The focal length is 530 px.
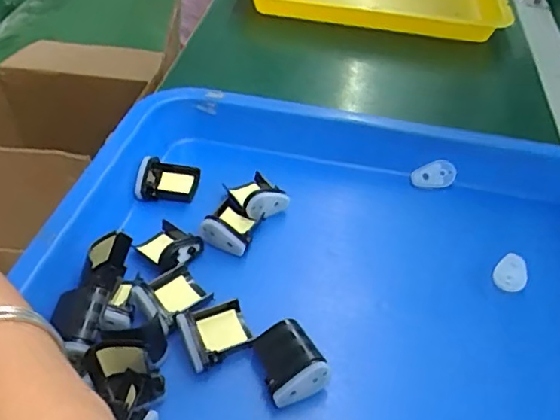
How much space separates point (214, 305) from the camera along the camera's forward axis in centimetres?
33.1

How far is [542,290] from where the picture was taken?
1.181 feet

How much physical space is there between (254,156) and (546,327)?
0.862ft

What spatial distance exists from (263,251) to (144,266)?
0.278 feet

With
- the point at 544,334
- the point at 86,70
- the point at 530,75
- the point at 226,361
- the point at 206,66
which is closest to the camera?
the point at 226,361

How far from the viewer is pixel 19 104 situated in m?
1.227

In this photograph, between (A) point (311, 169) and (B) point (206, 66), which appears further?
(B) point (206, 66)

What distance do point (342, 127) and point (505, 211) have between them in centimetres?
14.7

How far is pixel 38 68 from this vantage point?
3.846 feet

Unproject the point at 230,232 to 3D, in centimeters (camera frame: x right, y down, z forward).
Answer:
(-3.3, 1.5, 36.5)

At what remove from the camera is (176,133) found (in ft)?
1.492

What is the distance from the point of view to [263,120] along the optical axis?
453mm

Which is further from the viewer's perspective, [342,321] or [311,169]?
[311,169]

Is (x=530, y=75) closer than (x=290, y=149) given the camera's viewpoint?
No

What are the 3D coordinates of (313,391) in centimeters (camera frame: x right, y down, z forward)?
(1.9, 10.3, 29.6)

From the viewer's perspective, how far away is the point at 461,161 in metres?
0.431

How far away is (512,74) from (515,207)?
26.0cm

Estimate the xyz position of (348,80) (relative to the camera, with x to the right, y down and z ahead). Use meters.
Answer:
(0.070, -0.132, 0.554)

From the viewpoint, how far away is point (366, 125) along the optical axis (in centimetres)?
44.1

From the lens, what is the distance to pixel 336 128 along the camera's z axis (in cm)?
44.4

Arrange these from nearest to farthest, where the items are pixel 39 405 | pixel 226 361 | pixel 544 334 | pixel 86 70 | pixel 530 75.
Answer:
pixel 39 405, pixel 226 361, pixel 544 334, pixel 530 75, pixel 86 70

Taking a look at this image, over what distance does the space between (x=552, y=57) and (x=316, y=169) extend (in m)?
0.381

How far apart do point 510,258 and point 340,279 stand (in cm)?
12.4
